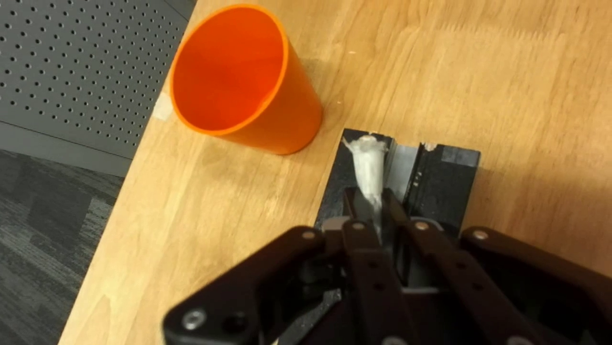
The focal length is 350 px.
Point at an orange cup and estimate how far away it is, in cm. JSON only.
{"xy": [245, 99], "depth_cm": 26.0}
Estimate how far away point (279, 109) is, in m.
0.185
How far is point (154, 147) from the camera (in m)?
0.316
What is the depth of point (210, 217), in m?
0.278
